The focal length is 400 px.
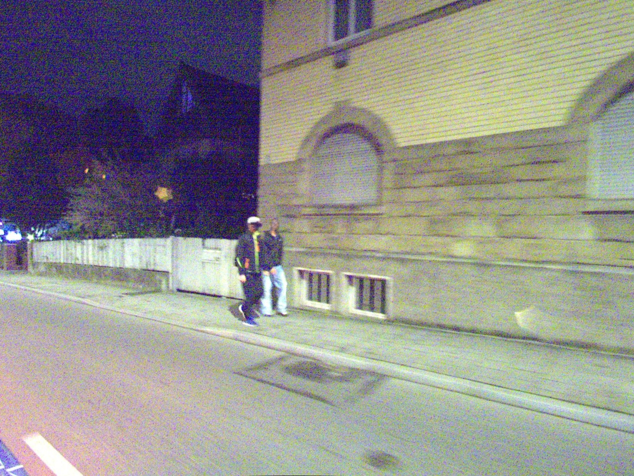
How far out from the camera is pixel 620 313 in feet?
16.2

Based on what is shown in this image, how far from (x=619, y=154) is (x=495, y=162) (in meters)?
1.39

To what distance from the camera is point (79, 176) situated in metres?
26.3

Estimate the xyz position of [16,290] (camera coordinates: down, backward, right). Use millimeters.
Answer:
(1749, -13066, -10322)

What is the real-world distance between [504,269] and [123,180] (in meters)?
14.5

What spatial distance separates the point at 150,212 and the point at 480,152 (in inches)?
527

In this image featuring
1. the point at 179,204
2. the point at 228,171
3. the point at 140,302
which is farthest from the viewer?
the point at 228,171

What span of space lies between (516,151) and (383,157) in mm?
2077

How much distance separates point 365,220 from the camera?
713 centimetres

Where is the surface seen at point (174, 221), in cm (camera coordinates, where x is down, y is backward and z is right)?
(-68, -1618, -593)

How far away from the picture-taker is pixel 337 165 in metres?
7.77

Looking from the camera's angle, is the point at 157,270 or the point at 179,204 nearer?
the point at 157,270

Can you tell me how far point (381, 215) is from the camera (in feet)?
22.8

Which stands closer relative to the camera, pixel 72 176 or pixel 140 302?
pixel 140 302

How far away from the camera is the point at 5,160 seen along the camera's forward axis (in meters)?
23.8

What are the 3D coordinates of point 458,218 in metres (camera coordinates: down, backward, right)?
(-0.29, -6.12, 2.14)

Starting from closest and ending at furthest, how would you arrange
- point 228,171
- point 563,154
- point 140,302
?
point 563,154 → point 140,302 → point 228,171

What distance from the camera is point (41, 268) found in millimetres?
17683

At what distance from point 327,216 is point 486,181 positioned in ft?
9.48

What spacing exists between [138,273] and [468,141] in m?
10.1

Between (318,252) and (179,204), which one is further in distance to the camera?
(179,204)

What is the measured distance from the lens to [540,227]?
5449 millimetres

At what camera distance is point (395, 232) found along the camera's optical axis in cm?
677
